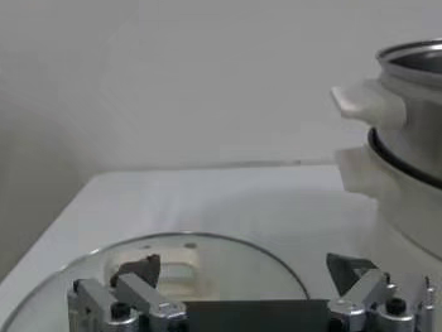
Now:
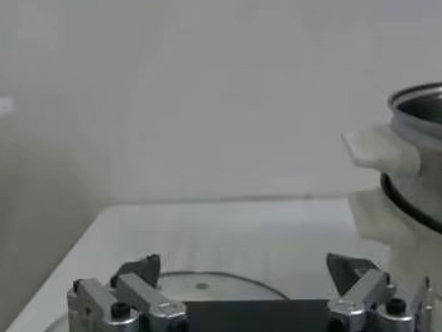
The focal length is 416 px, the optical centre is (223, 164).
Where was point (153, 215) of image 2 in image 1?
[143, 181]
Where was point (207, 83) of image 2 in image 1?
[197, 47]
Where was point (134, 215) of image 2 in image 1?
[124, 181]
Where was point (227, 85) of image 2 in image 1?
[217, 49]
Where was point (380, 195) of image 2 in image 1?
[367, 150]
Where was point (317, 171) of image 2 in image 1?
[307, 137]
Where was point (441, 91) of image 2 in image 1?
[431, 49]
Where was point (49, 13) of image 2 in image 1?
out of view
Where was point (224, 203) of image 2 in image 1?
[214, 170]
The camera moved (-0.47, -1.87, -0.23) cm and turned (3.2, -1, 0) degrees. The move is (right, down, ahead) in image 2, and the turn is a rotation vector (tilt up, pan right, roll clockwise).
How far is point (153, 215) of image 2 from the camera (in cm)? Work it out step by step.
Match in image 1: (143, 181)
Lens distortion: small
With the camera's turn undone = (143, 181) rotated by (-3.2, 1, 0) degrees = (150, 204)
Shift in y = 204 − 215 = -11 px
Pixels from centre = 204 − 164 = 40 px
Depth = (focal length × move down − pixels from centre × move ahead) / shift = (416 × (-1.87) − 40 × (-0.23)) / (-11) = (-777.92 − (-9.2)) / (-11) = -768.72 / (-11) = 69.9 cm
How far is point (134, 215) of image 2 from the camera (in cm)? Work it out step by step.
Match in image 1: (124, 181)
Lens distortion: small
With the camera's turn undone = (124, 181) rotated by (-3.2, 1, 0) degrees = (131, 204)
Shift in y = 204 − 215 = -11 px
Pixels from centre = 204 − 164 = 40 px
Depth = (focal length × move down − pixels from centre × move ahead) / shift = (416 × (-1.87) − 40 × (-0.23)) / (-11) = (-777.92 − (-9.2)) / (-11) = -768.72 / (-11) = 69.9 cm
